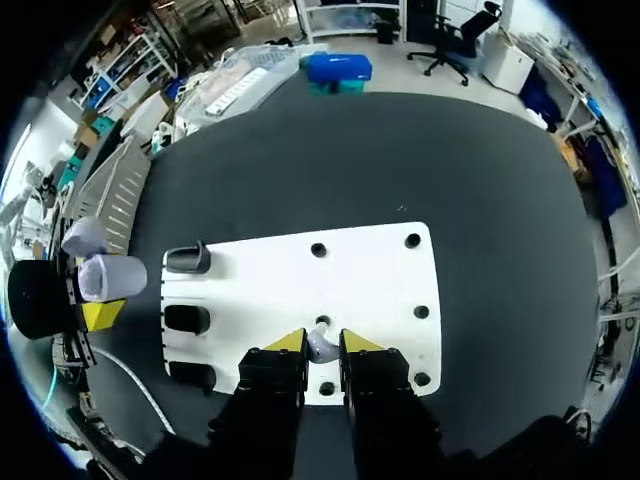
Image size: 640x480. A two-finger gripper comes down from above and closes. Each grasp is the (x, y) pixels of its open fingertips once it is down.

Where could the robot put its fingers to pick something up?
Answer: [[191, 340], [192, 295]]

